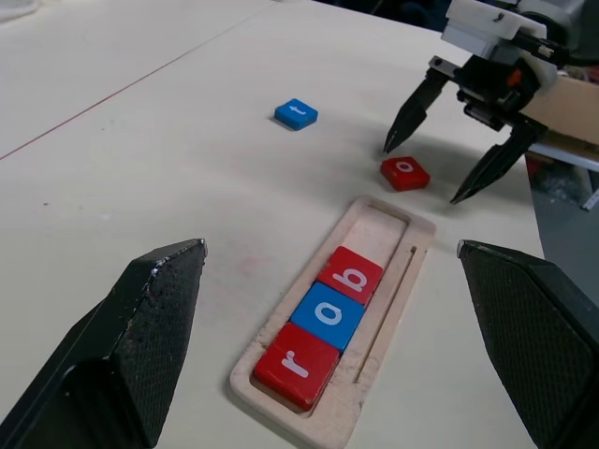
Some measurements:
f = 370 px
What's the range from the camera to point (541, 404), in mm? 68 millimeters.
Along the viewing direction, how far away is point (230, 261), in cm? 23.3 centimeters.
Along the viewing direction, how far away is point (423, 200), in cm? 30.6 centimeters.
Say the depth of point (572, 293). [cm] 6.9 centimeters.
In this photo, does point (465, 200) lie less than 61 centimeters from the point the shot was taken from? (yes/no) Yes.
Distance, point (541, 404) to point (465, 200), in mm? 270 millimeters.
